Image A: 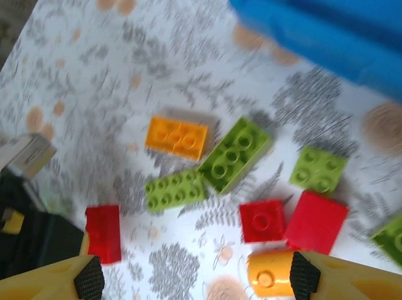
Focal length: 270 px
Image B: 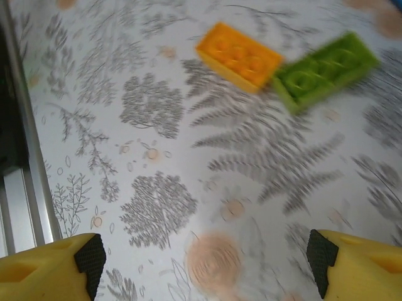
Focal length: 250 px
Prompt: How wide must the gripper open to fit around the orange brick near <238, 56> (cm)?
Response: 3.5 cm.

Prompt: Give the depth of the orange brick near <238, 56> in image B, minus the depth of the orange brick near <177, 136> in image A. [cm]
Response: -7.0 cm.

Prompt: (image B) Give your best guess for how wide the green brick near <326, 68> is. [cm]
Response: 3.3 cm.

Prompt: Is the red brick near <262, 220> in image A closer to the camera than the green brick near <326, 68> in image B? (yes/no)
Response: No.

